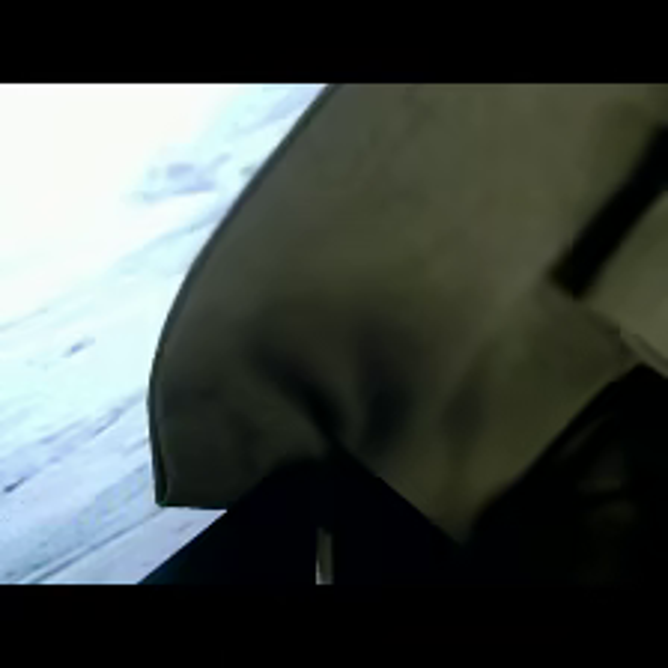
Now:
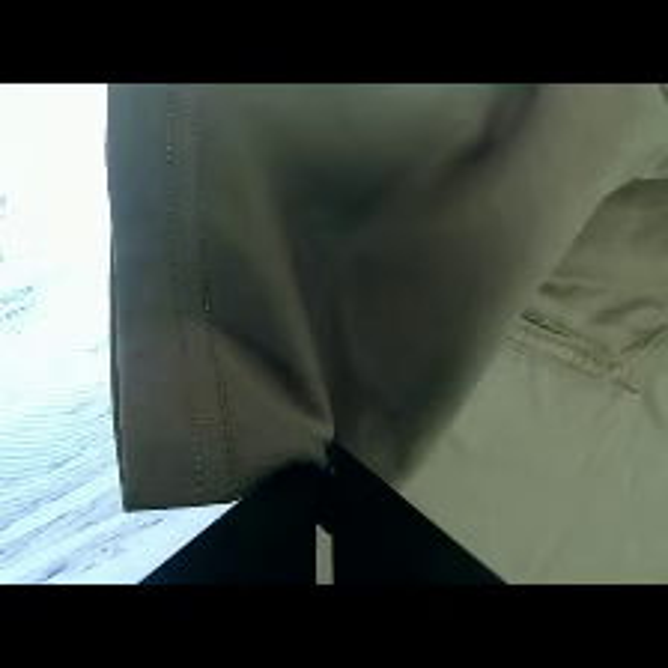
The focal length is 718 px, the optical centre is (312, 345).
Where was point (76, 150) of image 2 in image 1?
out of view
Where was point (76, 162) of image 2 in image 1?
out of view
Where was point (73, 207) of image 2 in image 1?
out of view
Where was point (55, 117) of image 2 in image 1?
out of view
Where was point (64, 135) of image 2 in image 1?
out of view
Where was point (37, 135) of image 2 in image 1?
out of view
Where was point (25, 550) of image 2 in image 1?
out of view
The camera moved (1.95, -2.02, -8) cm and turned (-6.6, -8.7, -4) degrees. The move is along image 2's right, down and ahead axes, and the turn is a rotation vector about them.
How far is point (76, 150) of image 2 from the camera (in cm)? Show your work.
Match in image 1: out of view, so can't triangulate
Depth by eye ≈ 20.2 cm
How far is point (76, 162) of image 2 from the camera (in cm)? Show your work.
Match in image 1: out of view, so can't triangulate
Depth by eye ≈ 20.4 cm
